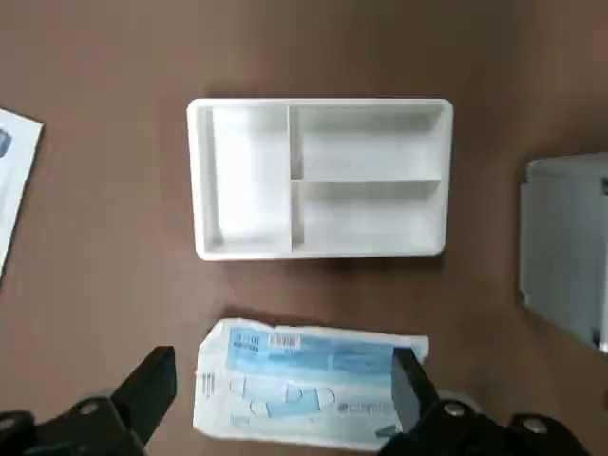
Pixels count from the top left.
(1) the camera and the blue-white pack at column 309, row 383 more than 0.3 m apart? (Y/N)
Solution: Y.
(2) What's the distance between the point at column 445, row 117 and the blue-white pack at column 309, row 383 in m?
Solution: 0.298 m.
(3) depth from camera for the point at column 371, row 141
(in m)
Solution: 0.360 m.
